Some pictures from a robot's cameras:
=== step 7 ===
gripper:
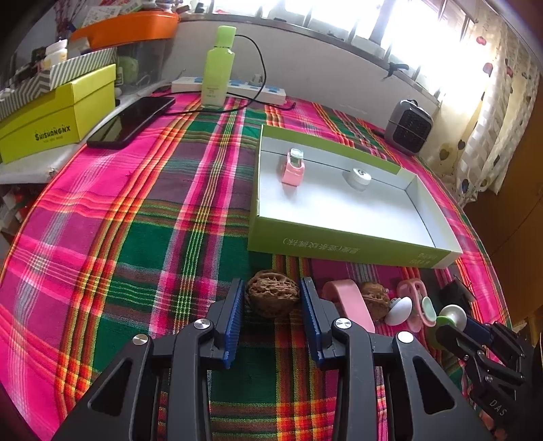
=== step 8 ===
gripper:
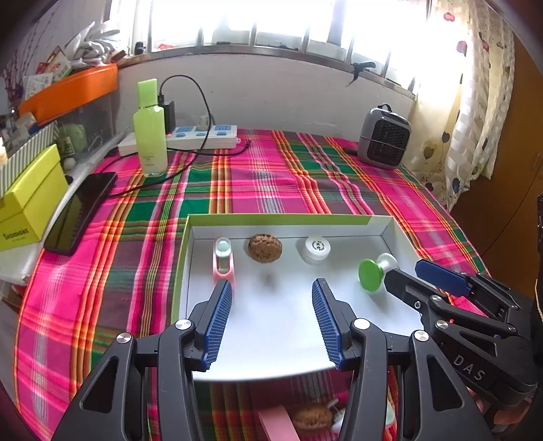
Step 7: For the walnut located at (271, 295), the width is 3.0 cm.
